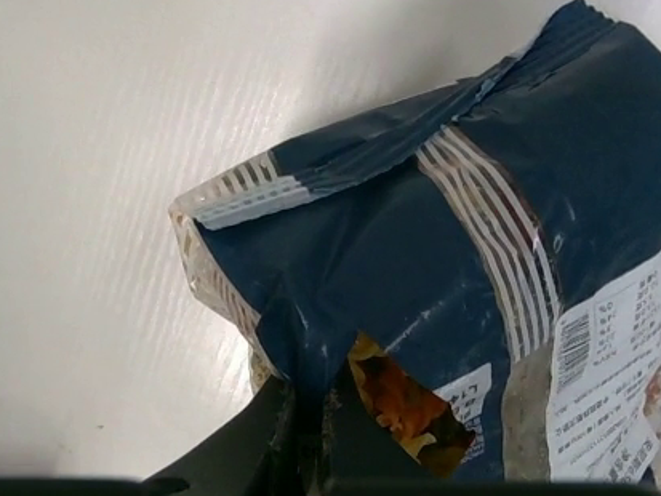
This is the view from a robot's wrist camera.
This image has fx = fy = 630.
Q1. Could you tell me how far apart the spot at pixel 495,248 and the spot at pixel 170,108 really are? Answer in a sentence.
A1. Measured in 3D, the distance from the spot at pixel 495,248 to the spot at pixel 170,108 is 15.1 cm.

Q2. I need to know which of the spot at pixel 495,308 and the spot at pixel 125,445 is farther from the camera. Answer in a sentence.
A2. As for the spot at pixel 495,308 and the spot at pixel 125,445, the farther away is the spot at pixel 125,445.

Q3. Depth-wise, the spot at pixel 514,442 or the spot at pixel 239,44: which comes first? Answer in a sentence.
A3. In the comparison between the spot at pixel 514,442 and the spot at pixel 239,44, the closer to the camera is the spot at pixel 514,442.

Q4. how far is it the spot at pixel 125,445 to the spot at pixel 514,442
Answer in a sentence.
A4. The distance of the spot at pixel 125,445 from the spot at pixel 514,442 is about 19.0 cm.

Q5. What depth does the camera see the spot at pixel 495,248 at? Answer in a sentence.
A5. The distance from the camera to the spot at pixel 495,248 is 12.3 cm.

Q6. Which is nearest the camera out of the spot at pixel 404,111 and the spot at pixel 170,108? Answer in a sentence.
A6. In this photo, of the spot at pixel 404,111 and the spot at pixel 170,108, the one closer to the camera is the spot at pixel 404,111.

